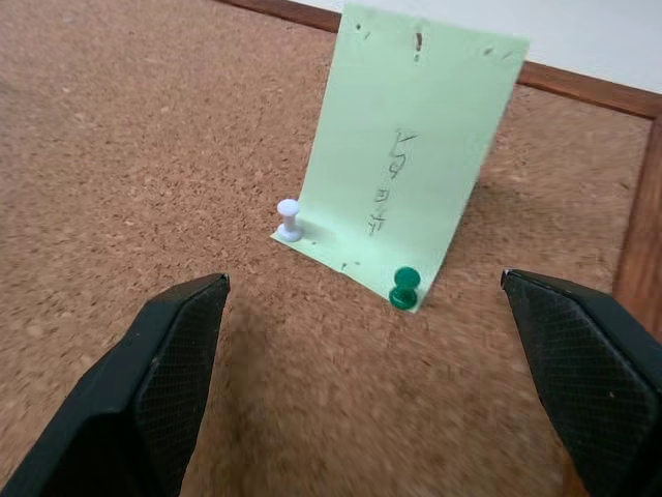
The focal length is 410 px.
I'd like to know the distance between the white pushpin seen at <290, 220> and point <159, 217>. Answer in a sentence.
A string stretched from the white pushpin seen at <290, 220> to point <159, 217> would measure 4.7 centimeters.

Looking at this photo, what's the depth of the green note seen at <414, 155>? Answer in a sentence.
The green note seen at <414, 155> lies at roughly 11.6 centimeters from the camera.

I'd like to know which is nearer the camera: point <551, 375> or point <159, 217>. Answer in a sentence.
In this photo, of point <551, 375> and point <159, 217>, the one closer to the camera is point <551, 375>.

Now find how far the green pushpin seen at <404, 288> is from the green note seen at <414, 155>. Answer in a sentence.
The segment joining the green note seen at <414, 155> and the green pushpin seen at <404, 288> has a length of 3.8 centimeters.

